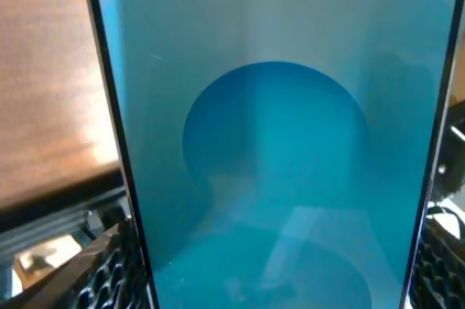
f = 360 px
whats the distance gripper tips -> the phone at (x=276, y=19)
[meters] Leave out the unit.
0.057

